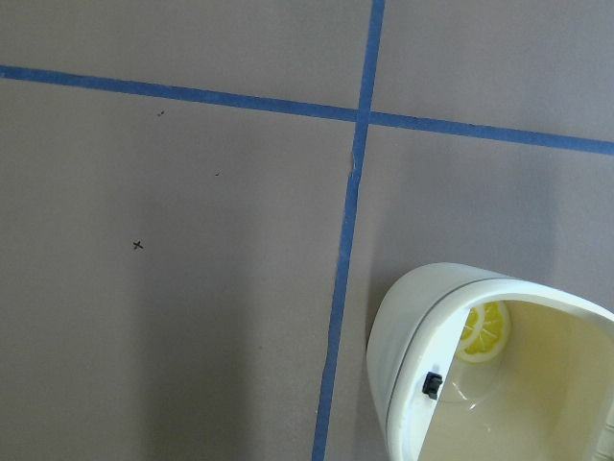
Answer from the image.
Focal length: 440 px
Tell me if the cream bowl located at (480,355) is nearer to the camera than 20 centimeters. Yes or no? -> no
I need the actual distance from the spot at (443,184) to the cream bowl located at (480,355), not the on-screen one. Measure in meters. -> 0.144 meters
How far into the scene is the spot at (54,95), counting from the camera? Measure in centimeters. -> 35.3 centimeters
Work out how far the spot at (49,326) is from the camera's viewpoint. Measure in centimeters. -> 36.2 centimeters
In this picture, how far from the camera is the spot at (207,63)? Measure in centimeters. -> 35.3 centimeters
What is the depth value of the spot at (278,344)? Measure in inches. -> 14.4 inches
